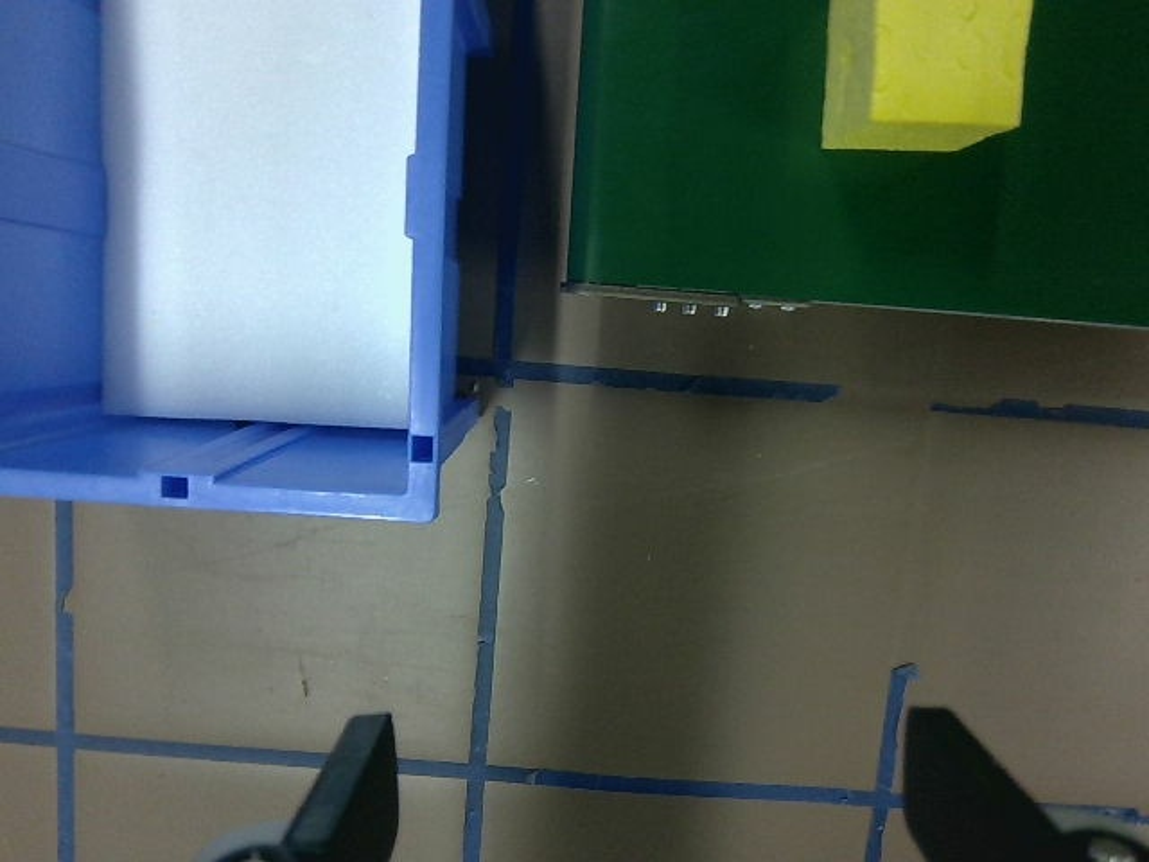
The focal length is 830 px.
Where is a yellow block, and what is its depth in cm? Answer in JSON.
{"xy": [923, 72], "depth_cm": 30.3}
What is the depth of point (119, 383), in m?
0.42
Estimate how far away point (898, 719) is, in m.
0.48
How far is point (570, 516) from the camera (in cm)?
46.5
